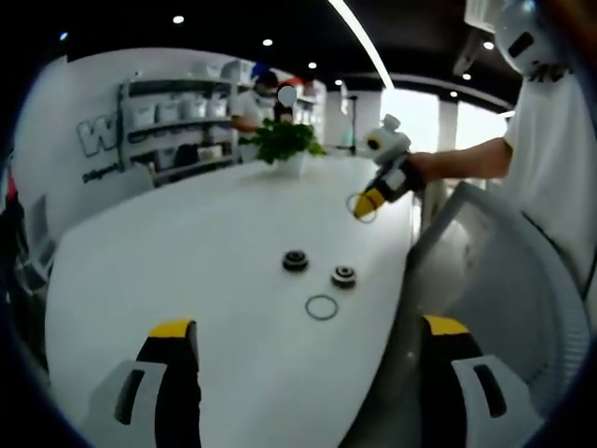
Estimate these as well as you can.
**Tell me if point (168, 118) is beyond 70 centimeters from the camera. Answer in JSON.**
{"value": true}

**Tell me if point (381, 192) is beyond 68 centimeters from the camera. Answer in JSON.**
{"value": false}

**Tell me if point (404, 95) is beyond 800 centimeters from the camera. Answer in JSON.**
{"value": false}

**Tell me if point (293, 384) is beyond 10 centimeters from the camera. Answer in JSON.**
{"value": true}

**Tell me if point (369, 334) is beyond 10 centimeters from the camera. Answer in JSON.**
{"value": true}

**Tell me if point (170, 138) is beyond 300 centimeters from the camera. Answer in JSON.**
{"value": false}

**Guess how far point (318, 329) is from the lens. Answer in centimeters. Answer in JSON.**
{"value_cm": 22.6}

**What distance separates point (369, 334) from point (168, 118)? Answer in centimeters. Answer in JSON.**
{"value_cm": 234.5}

